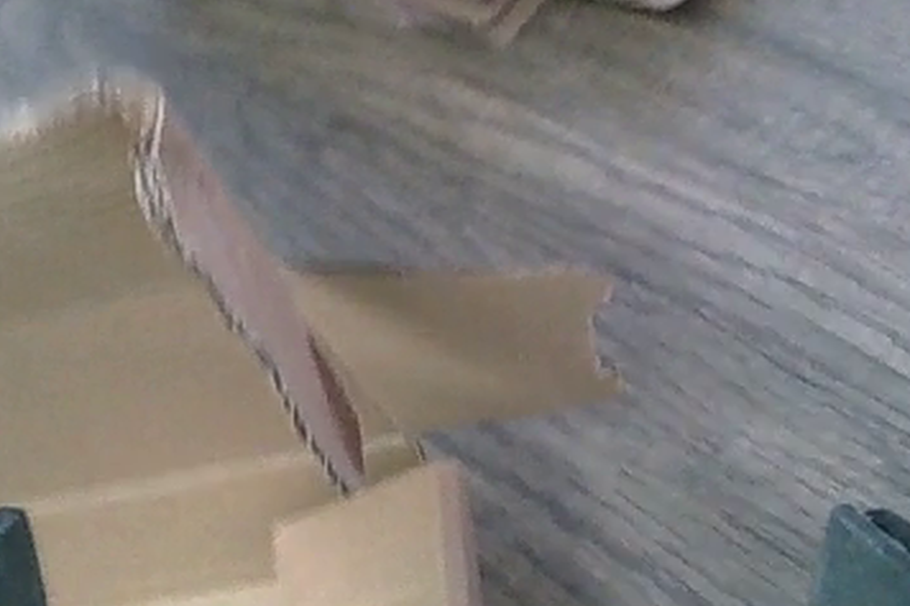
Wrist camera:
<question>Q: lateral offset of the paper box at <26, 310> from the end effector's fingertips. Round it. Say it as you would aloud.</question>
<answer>Left: six centimetres.</answer>
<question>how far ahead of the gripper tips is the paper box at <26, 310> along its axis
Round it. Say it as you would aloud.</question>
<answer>Six centimetres.</answer>
